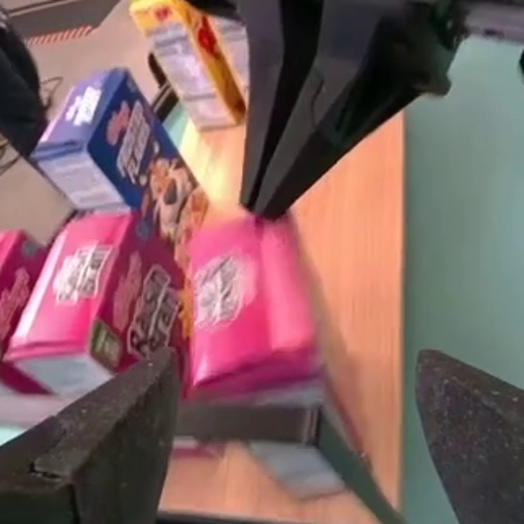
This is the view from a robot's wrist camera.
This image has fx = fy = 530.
[request] If one sentence says the pink cardboard cereal box at (103, 316) is not left of centre and another says the pink cardboard cereal box at (103, 316) is not right of centre, which sentence is wrong, the first or the second?
a. the second b. the first
[reply] b
[request] If the hand sits mid-frame, which side of it, left or right, has less room to spare because of the pink cardboard cereal box at (103, 316)?
a. left b. right
[reply] a
